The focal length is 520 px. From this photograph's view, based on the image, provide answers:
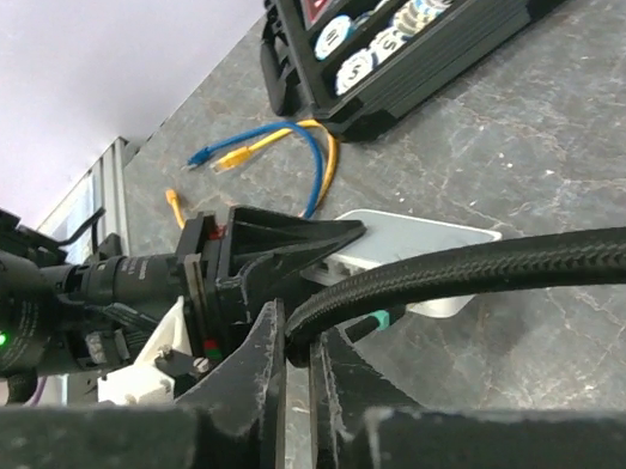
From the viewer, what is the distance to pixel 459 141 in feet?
1.196

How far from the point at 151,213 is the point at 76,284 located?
0.372 metres

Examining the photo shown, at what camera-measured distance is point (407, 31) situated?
1.228ft

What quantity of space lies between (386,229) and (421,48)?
0.135 meters

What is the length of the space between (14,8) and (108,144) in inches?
8.45

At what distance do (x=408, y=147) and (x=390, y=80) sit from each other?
5.2 cm

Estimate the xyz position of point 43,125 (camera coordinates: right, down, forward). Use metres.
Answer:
(-0.389, -0.158, 0.744)

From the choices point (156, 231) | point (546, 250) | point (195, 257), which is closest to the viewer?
point (546, 250)

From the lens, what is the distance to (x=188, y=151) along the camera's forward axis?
62.2cm

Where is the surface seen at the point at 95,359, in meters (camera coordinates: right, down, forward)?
(-0.106, 0.061, 0.246)

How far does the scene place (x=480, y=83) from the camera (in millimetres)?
376

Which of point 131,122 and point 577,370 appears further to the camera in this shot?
point 131,122

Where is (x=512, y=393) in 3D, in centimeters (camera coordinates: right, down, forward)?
(10.4, 8.3, 26.8)

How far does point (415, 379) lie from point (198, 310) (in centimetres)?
14.8

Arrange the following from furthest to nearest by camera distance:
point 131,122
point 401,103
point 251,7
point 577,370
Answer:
point 131,122 > point 251,7 > point 401,103 > point 577,370

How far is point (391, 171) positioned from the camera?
0.394 m

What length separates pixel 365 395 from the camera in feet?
0.264

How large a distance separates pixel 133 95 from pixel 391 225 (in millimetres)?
574

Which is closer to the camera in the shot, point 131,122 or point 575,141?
point 575,141

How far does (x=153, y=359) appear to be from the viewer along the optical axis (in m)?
0.191

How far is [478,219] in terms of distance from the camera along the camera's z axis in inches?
12.93

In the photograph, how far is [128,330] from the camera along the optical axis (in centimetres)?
24.6

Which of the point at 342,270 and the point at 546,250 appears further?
the point at 342,270
